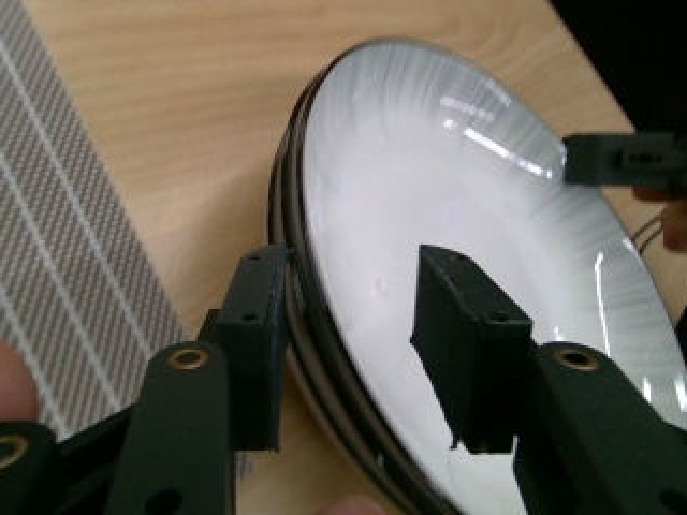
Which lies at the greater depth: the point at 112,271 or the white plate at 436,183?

The white plate at 436,183, it's more distant.

